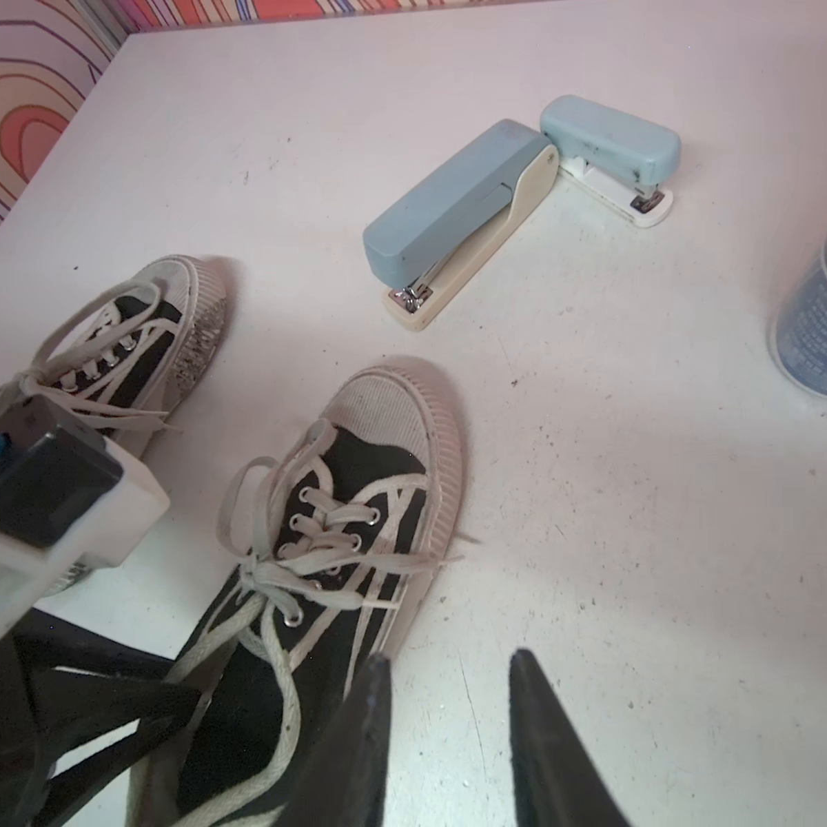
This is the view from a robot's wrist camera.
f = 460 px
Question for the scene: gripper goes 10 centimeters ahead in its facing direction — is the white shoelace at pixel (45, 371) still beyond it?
yes
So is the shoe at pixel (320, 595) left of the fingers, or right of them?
left
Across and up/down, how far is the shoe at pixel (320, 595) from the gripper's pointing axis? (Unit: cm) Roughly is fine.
left 7 centimeters / down 8 centimeters
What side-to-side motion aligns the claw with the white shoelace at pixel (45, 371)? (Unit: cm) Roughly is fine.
left 27 centimeters
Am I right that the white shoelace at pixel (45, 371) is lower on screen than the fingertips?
no
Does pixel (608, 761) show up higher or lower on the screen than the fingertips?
lower
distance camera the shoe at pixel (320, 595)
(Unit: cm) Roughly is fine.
~22 centimeters
